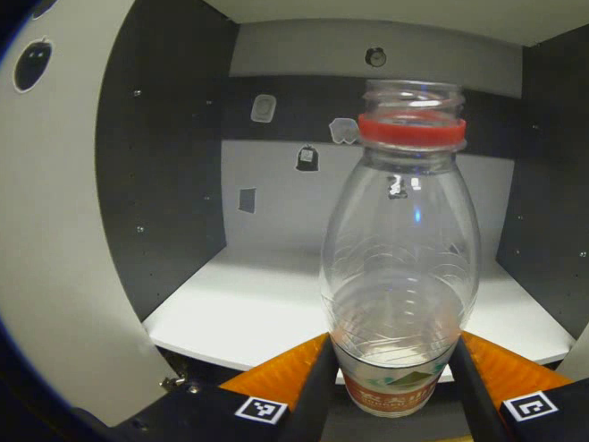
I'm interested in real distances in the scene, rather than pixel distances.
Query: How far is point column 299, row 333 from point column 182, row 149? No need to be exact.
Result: ~28 centimeters
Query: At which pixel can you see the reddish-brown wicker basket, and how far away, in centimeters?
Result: I don't see any reddish-brown wicker basket in this image.
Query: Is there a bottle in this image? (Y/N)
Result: Y.
